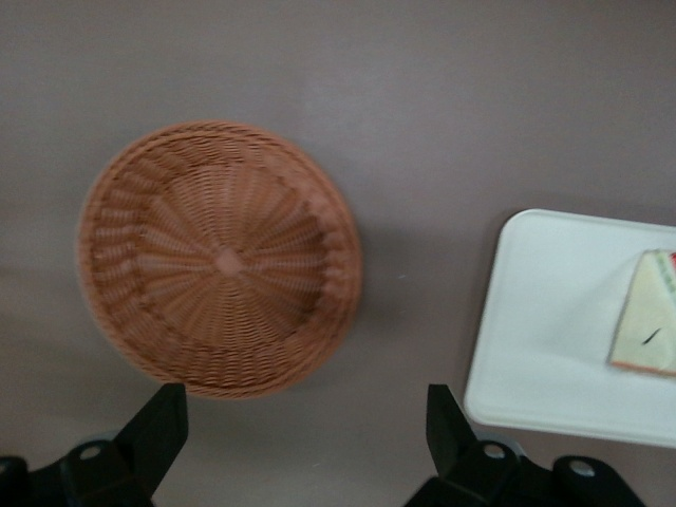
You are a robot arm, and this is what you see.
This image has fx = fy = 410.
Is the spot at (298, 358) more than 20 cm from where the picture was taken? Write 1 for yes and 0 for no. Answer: 1
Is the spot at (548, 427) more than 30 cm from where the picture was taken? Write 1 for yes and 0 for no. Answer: 1
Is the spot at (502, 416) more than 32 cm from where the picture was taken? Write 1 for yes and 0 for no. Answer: 1
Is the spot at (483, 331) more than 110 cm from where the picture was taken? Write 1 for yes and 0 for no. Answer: 0
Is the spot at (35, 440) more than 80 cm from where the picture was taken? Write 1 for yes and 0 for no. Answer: 0
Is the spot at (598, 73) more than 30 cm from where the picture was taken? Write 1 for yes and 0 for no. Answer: 1
